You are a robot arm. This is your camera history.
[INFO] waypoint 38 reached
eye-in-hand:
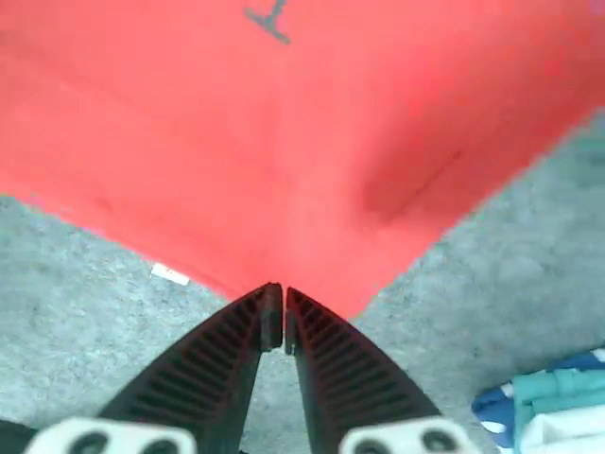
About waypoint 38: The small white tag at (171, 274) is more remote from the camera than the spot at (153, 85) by 4.7 centimeters.
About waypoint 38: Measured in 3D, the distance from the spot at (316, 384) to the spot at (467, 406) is 19.4 centimeters.
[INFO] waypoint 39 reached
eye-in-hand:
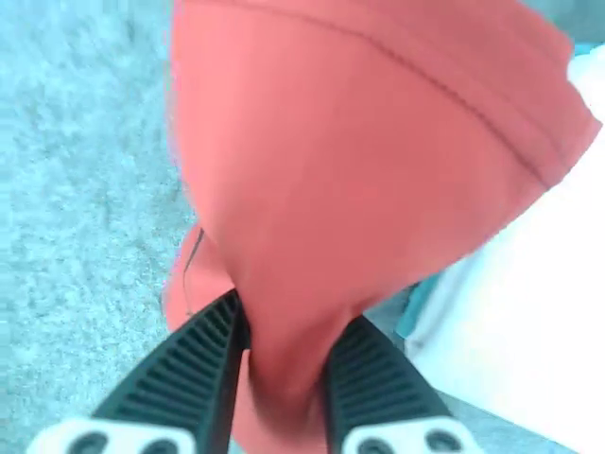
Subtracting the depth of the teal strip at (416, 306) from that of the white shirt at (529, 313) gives -3.0 centimeters.
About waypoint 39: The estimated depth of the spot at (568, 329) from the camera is 18.7 centimeters.
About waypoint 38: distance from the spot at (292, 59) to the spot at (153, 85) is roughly 5.4 centimeters
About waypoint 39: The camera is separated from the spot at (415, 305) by 21.9 centimeters.
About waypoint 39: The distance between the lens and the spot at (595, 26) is 21.0 centimeters.
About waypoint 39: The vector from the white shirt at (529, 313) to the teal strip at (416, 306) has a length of 5.1 centimeters.
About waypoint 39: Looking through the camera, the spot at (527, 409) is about 19.4 centimeters away.
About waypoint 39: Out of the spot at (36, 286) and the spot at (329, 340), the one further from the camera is the spot at (36, 286).
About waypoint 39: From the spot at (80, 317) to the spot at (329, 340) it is 21.2 centimeters.
